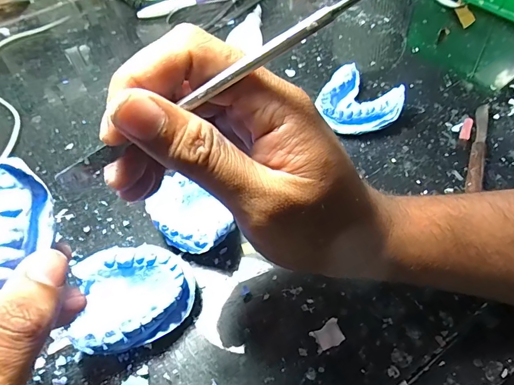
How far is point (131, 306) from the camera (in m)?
0.230
